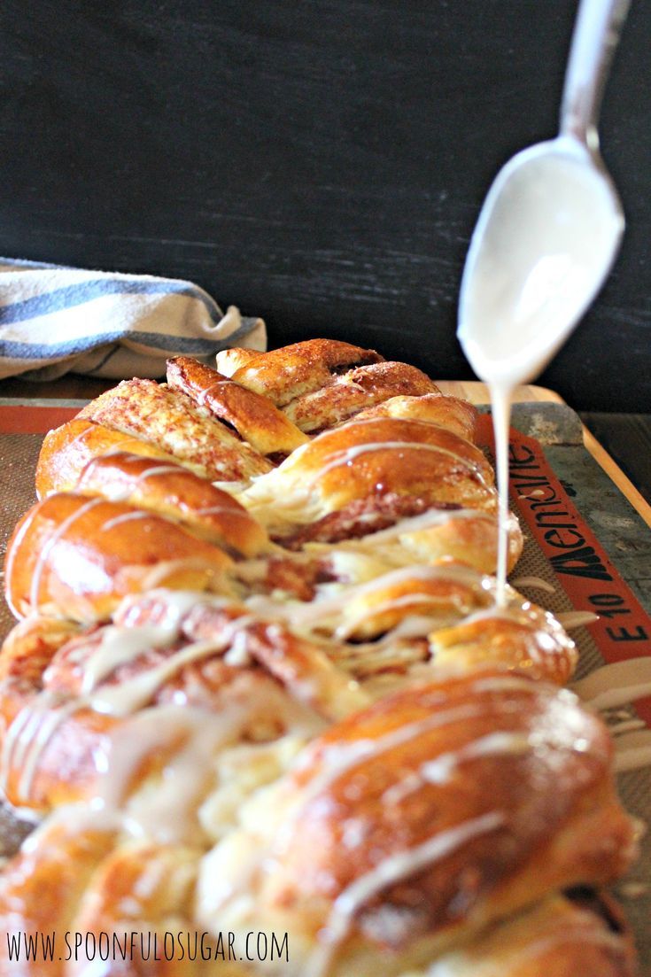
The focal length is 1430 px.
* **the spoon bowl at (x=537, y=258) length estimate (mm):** 62
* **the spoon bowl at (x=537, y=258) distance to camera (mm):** 355
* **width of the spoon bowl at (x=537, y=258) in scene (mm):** 34
